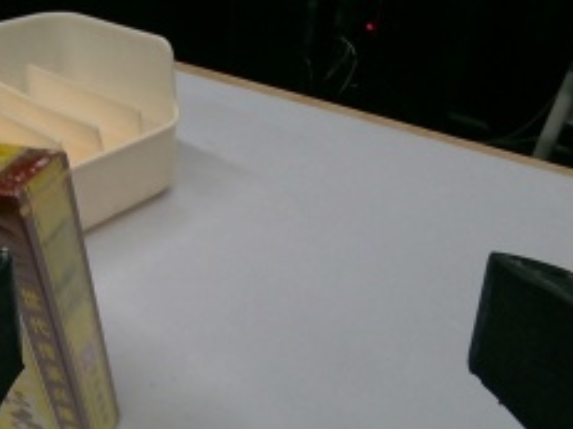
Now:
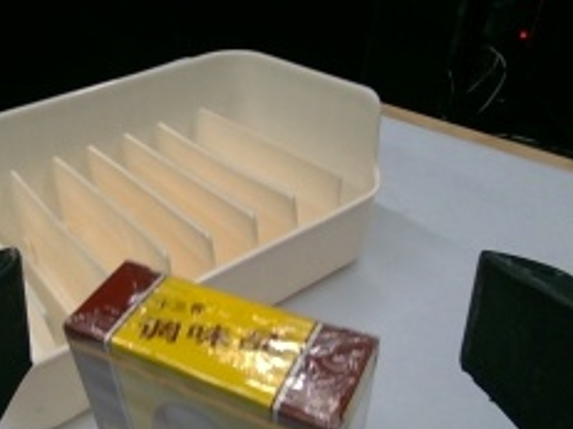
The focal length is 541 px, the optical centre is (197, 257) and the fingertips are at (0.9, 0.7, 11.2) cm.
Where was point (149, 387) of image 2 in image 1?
out of view
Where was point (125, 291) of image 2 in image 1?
out of view
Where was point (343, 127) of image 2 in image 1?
[144, 71]
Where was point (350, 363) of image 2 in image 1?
[38, 164]
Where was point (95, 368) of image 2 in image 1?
out of view
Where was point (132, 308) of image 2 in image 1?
out of view
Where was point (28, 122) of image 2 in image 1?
out of view
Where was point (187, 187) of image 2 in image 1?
[8, 126]
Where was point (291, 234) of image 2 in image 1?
[94, 157]
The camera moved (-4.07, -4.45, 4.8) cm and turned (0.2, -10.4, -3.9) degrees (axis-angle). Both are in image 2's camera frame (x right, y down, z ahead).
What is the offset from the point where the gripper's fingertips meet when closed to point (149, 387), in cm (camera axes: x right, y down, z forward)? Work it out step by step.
Match in image 1: out of view, so can't triangulate
Depth by eye ≈ 10.8 cm
Right of the camera = (x - centre x) × depth / focal length = (149 - 197) × 10.8 / 541 = -1.0 cm
Down from the camera = (y - centre y) × depth / focal length = (387 - 257) × 10.8 / 541 = 2.6 cm
From the fingertips = (right, down, depth) - fingertips = (-1.0, 2.6, 10.8) - (0.9, 0.7, 11.2) = (-1.9, 1.9, -0.4) cm
Between the fingers? maybe
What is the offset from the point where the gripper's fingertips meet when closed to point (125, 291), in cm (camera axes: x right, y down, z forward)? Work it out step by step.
Match in image 1: out of view, so can't triangulate
Depth by eye ≈ 11.7 cm
Right of the camera = (x - centre x) × depth / focal length = (125 - 197) × 11.7 / 541 = -1.6 cm
Down from the camera = (y - centre y) × depth / focal length = (291 - 257) × 11.7 / 541 = 0.7 cm
From the fingertips = (right, down, depth) - fingertips = (-1.6, 0.7, 11.7) - (0.9, 0.7, 11.2) = (-2.5, 0.0, 0.5) cm
Between the fingers? maybe
